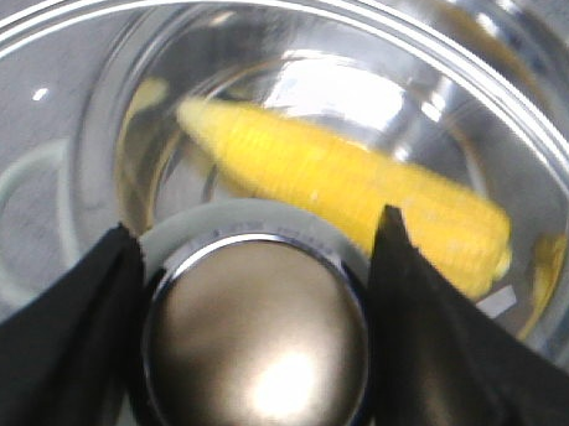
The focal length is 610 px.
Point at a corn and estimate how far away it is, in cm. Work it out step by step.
Position in the image: (290, 160)
Opposite edges: (178, 118), (510, 259)
Size in pixels = sqrt((510 - 178)^2 + (259 - 118)^2) = 361 px
Physical size: about 18.4 cm
Depth = focal length * physical size / size in pixels = 610 * 18.4 / 361 = 31.1 cm
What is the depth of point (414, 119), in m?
0.364
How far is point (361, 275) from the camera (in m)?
0.123
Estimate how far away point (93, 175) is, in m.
0.249
